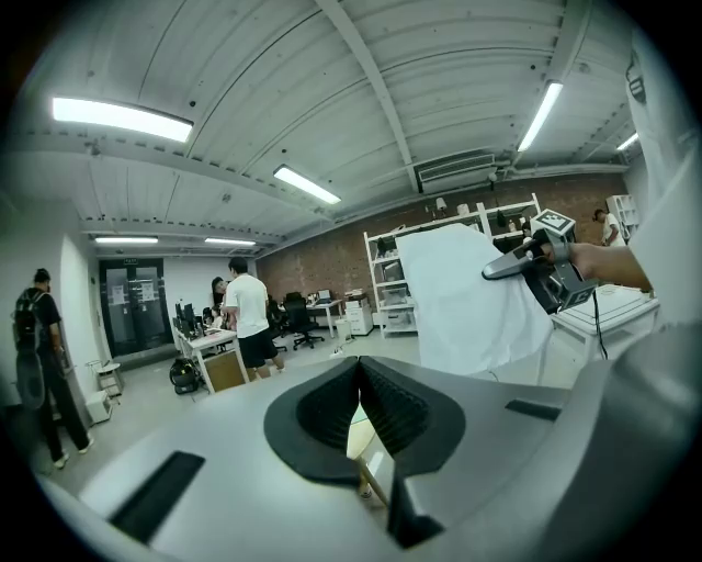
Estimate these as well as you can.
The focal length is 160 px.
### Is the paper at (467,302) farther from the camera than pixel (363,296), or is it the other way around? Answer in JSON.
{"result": "pixel (363,296)"}

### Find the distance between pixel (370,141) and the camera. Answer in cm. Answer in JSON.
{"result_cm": 178.4}

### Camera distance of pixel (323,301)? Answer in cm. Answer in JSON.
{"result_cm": 391.4}

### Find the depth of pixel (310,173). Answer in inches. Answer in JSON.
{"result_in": 89.8}

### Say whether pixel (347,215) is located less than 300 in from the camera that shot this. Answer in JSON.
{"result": true}

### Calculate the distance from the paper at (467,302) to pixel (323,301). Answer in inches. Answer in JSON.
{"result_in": 150.3}

